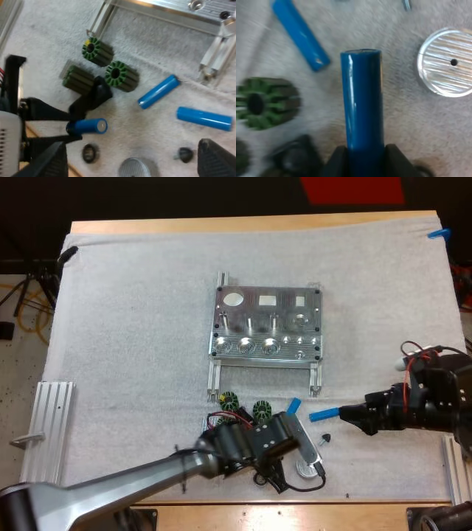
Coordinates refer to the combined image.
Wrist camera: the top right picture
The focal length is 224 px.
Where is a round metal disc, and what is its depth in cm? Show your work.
Pixel: (446, 60)
Edge pixels: (444, 27), (444, 96)
Size in pixels = 96 − 27 = 69 px
Actual size ≈ 4.9 cm
Distance = focal length × actual size / size in pixels = 224 × 4.9 / 69 = 15.9 cm
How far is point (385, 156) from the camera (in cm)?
9.1
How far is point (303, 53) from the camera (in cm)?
18.8
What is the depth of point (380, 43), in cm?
19.3
